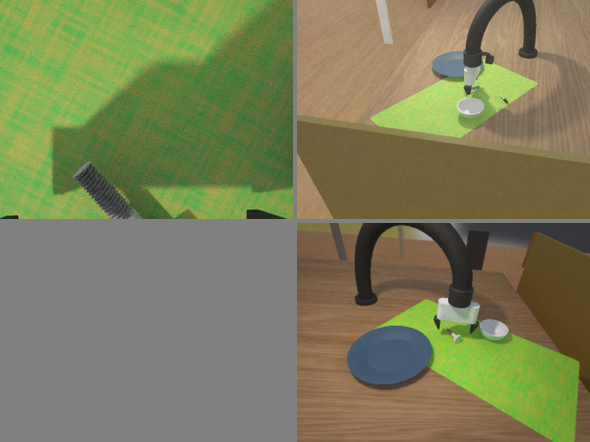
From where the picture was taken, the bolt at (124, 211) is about 13.3 cm away.
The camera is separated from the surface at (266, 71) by 14.8 cm.
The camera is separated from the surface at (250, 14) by 14.5 cm.
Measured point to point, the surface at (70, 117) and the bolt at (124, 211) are 5.7 cm apart.
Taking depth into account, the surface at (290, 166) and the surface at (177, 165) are 6.4 cm apart.
